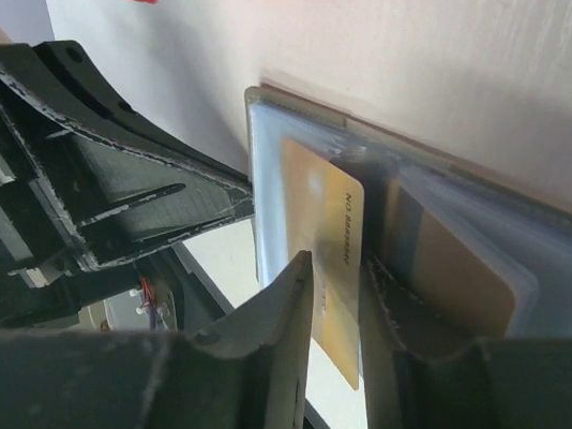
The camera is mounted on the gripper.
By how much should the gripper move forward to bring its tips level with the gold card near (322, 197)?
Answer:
0.3 in
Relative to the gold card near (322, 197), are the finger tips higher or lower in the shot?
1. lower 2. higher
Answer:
1
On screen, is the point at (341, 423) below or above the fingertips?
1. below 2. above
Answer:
1
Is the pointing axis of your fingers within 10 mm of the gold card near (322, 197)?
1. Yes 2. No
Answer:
2
